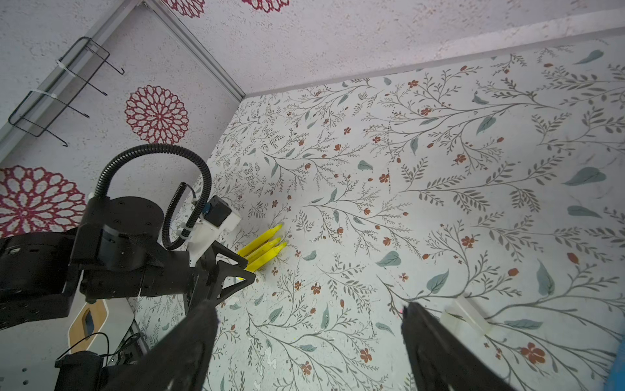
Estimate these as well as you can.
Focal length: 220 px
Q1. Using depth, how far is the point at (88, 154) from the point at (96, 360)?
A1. roughly 47.4 cm

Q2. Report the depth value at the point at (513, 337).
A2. roughly 21.8 cm

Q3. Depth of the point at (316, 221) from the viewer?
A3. roughly 40.4 cm

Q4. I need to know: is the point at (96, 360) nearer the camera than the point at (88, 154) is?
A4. yes

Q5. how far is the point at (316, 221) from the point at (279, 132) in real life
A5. roughly 29.3 cm

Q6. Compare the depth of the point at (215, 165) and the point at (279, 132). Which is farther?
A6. the point at (215, 165)

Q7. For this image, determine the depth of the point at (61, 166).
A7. roughly 55.2 cm

